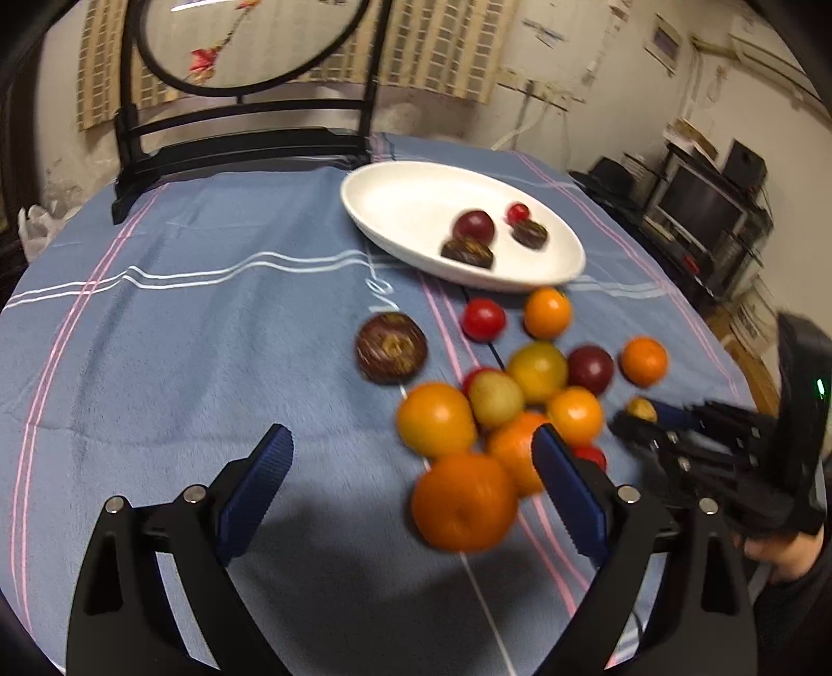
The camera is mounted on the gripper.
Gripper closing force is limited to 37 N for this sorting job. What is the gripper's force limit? The gripper's closing force is limited to 37 N.
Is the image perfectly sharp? No, it's somewhat blurry.
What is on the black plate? The plate is white; it holds small dark and red items.
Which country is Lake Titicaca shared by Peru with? Bolivia
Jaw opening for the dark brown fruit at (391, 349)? roughly 4.0 centimetres
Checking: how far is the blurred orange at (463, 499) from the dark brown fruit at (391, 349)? roughly 9.2 centimetres
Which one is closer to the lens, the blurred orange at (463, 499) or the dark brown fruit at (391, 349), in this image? the blurred orange
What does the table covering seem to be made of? It seems to be made of fabric.
